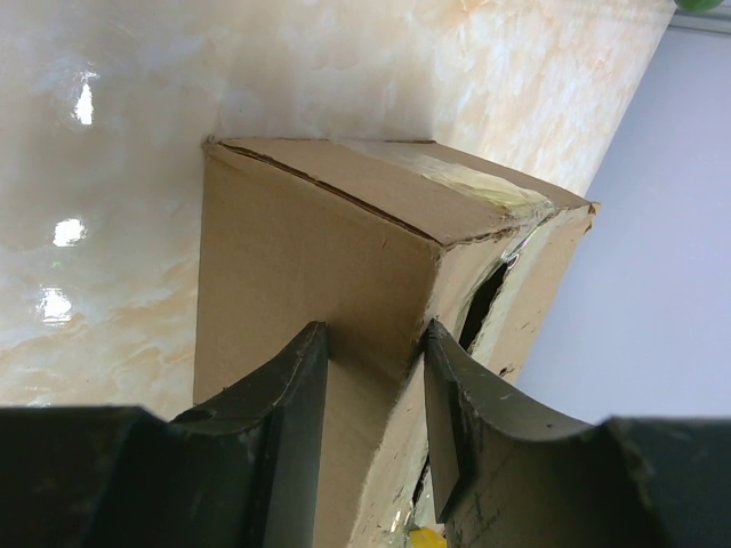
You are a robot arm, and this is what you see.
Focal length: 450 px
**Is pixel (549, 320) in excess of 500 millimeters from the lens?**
Yes

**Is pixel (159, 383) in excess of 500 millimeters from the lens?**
No

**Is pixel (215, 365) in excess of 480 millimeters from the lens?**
No

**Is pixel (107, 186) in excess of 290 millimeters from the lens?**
No

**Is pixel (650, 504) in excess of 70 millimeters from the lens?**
No

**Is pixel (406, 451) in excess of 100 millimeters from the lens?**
Yes

